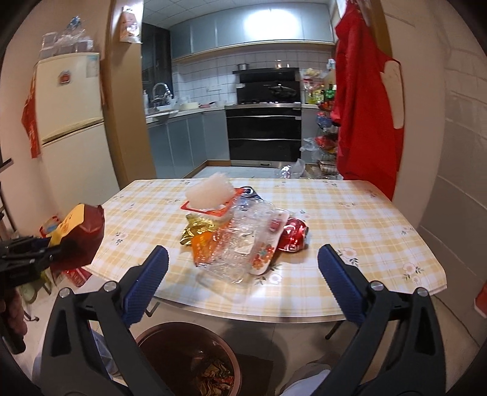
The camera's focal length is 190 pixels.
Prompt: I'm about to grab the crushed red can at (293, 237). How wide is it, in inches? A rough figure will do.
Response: 2 in

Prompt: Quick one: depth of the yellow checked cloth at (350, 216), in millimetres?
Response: 501 mm

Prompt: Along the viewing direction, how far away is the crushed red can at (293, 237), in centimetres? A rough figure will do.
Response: 39 cm

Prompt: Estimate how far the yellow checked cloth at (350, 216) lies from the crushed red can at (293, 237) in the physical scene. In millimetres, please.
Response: 245 mm

